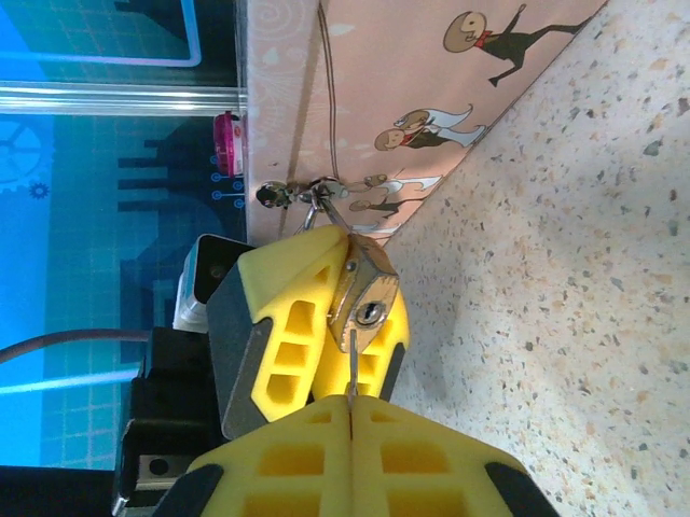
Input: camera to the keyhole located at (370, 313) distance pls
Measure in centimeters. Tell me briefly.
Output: The depth of the keyhole located at (370, 313) is 12.7 centimeters.
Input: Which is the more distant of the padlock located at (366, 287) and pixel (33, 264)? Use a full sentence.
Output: Checking the padlock located at (366, 287) against pixel (33, 264), the farther from the camera turns out to be pixel (33, 264).
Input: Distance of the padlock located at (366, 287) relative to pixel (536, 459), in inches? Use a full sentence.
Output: The straight-line distance between pixel (536, 459) and the padlock located at (366, 287) is 3.3 inches.
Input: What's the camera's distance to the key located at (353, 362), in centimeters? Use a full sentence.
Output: The camera sees the key located at (353, 362) at a depth of 13.5 centimeters.
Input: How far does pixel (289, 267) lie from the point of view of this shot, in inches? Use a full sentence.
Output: Seen from the camera, pixel (289, 267) lies at a depth of 5.2 inches.
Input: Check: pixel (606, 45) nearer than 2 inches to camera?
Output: no
